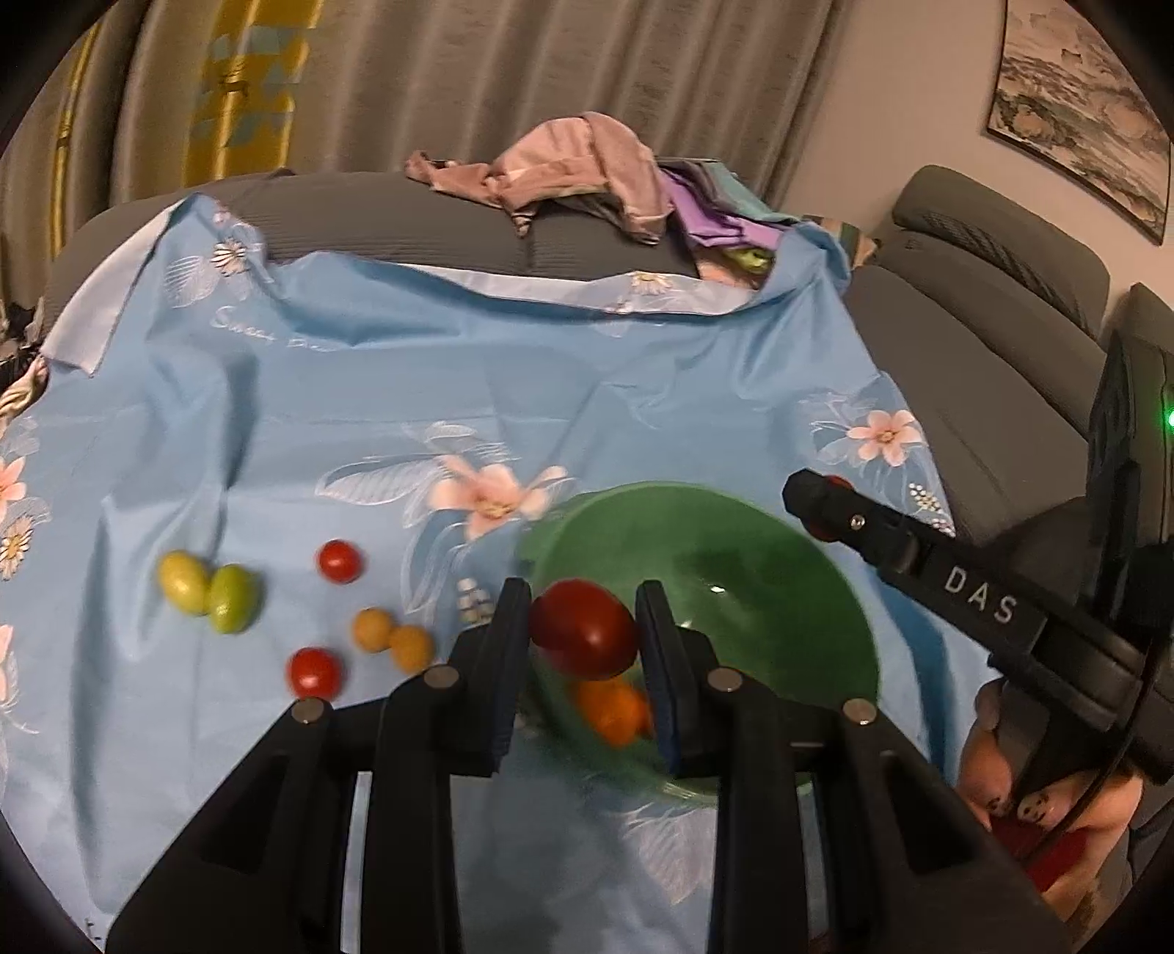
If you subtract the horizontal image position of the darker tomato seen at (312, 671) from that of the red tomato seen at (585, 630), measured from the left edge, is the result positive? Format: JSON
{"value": "yes"}
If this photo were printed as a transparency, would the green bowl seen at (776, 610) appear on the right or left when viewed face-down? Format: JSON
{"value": "left"}
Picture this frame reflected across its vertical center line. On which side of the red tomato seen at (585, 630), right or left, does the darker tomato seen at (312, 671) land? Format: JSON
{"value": "right"}
